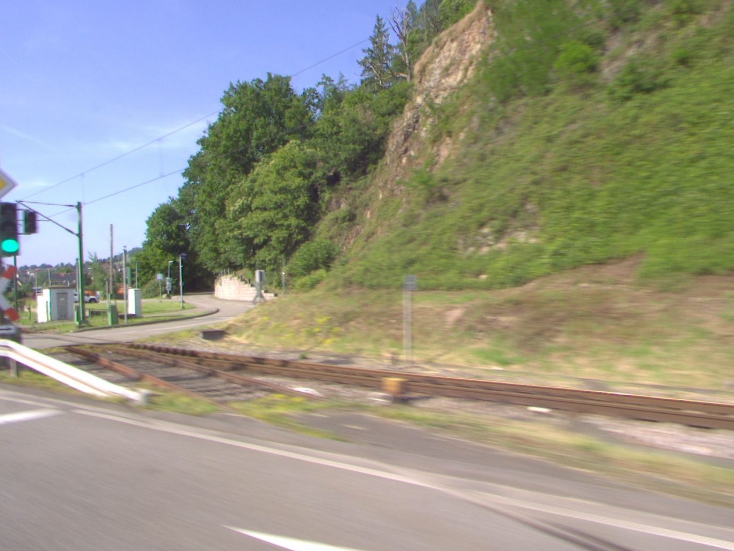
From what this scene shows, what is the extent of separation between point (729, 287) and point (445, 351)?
23.8 feet

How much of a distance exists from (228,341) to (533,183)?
46.2ft

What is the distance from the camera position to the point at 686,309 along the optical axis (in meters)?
11.8

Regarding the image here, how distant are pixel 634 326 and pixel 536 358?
2.37 m

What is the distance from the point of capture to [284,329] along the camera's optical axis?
850 inches

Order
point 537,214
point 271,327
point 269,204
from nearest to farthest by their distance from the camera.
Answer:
point 537,214 < point 271,327 < point 269,204

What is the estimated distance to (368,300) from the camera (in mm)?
20745

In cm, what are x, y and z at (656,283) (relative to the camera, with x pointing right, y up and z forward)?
(759, -19, 1337)

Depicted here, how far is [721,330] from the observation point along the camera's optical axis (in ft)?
35.2

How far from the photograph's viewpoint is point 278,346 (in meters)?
20.2

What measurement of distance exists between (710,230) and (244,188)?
61351 millimetres

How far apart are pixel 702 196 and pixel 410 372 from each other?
9.71 metres

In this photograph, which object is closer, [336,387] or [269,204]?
[336,387]

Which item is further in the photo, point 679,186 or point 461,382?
point 679,186

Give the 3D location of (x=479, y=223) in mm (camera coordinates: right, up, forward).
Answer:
(4556, 1994, 21049)

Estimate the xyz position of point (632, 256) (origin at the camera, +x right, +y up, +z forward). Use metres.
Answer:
(7.99, 0.55, 15.42)

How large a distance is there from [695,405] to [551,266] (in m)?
9.48

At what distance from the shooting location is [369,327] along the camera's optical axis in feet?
60.4

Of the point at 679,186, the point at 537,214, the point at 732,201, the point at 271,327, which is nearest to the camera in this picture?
the point at 732,201

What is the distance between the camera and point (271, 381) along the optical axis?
11.1 metres

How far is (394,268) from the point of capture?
2285 centimetres

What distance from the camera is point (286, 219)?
6585 centimetres

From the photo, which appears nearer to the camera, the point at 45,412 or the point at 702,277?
the point at 45,412
